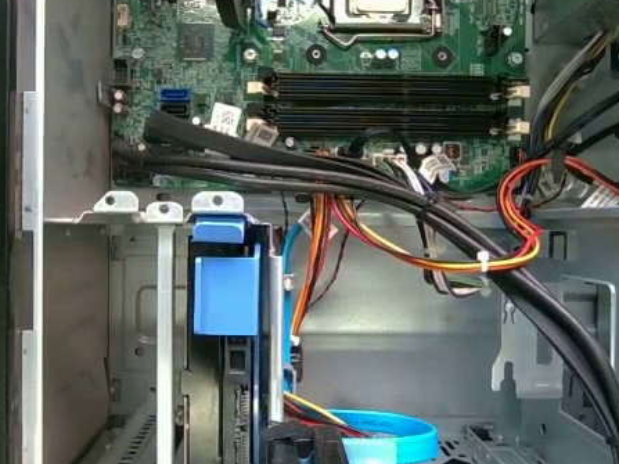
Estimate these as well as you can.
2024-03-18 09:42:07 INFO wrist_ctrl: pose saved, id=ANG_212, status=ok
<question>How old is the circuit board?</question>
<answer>Can't tell from the photo.</answer>
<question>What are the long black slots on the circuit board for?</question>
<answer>They normally hold memory (RAM) modules.</answer>
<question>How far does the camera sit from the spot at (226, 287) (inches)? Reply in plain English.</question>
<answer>7.2 inches, roughly.</answer>
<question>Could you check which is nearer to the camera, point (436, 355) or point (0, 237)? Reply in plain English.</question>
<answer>Point (0, 237), I think.</answer>
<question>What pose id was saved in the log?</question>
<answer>ANG_212</answer>
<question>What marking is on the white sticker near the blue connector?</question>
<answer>Small dark printed marks, too blurry to read.</answer>
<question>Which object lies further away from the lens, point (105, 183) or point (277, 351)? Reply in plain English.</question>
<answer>Point (105, 183) is the farther one.</answer>
